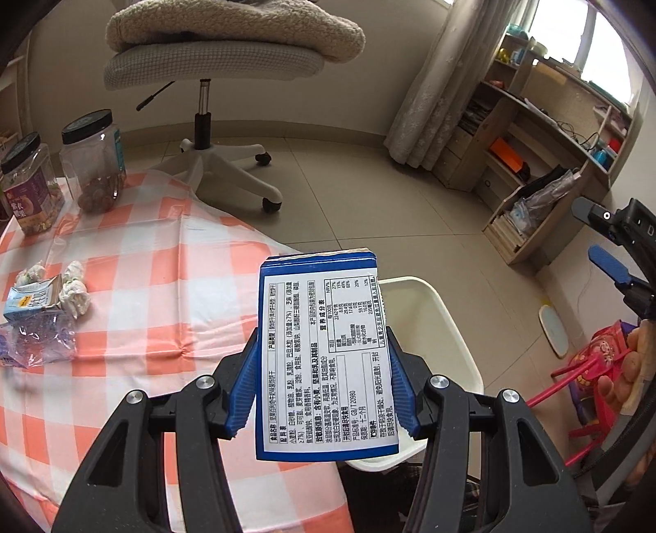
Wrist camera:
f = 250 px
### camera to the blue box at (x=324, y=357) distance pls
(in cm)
Roughly 9.5 cm.

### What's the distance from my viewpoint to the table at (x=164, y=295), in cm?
Roughly 25.0 cm.

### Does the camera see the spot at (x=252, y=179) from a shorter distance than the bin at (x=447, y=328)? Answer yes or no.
No.

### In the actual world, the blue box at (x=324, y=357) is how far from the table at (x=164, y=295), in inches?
Roughly 9.5 in.

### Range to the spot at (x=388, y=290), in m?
Roughly 0.356 m.

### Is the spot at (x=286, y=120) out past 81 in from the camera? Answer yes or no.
No.

